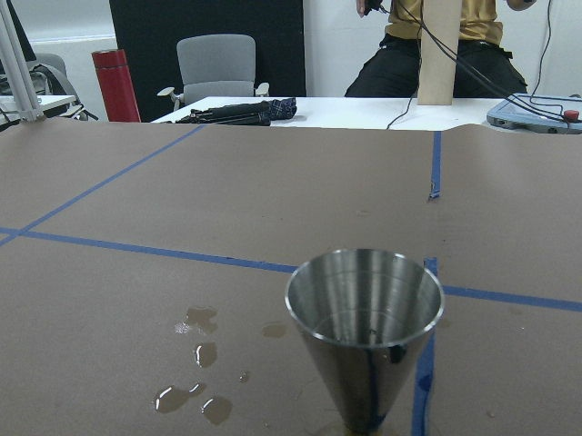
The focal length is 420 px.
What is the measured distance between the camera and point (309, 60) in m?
2.471

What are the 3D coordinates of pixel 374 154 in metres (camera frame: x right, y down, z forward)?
(0.112, -0.089, 0.573)

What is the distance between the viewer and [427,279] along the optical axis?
0.144m

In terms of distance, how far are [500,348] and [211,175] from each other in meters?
0.391

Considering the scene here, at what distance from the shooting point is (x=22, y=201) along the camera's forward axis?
1.676ft

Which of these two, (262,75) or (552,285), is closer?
(552,285)

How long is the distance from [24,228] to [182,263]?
20.7cm

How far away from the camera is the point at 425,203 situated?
17.15 inches

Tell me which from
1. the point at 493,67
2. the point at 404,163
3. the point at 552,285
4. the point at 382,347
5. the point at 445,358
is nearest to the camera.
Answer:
the point at 382,347

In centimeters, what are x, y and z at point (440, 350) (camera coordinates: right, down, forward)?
(9.2, 8.0, 26.1)

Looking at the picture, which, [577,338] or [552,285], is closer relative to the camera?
[577,338]

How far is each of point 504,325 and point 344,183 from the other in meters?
0.259

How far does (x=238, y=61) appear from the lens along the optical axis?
2355 millimetres

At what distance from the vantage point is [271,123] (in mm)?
1130

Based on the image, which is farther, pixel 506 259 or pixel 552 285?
pixel 506 259

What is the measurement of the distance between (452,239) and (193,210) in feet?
0.865

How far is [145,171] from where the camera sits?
1.886 ft

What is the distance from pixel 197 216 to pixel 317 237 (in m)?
0.135

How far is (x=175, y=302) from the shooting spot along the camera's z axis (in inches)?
12.53

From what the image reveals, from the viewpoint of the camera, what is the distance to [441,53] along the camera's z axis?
44.50 inches

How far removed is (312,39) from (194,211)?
2221 millimetres

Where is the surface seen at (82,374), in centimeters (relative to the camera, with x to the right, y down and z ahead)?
(-13.0, 9.6, 26.2)

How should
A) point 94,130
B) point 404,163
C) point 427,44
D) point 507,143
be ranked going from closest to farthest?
point 404,163 → point 507,143 → point 94,130 → point 427,44
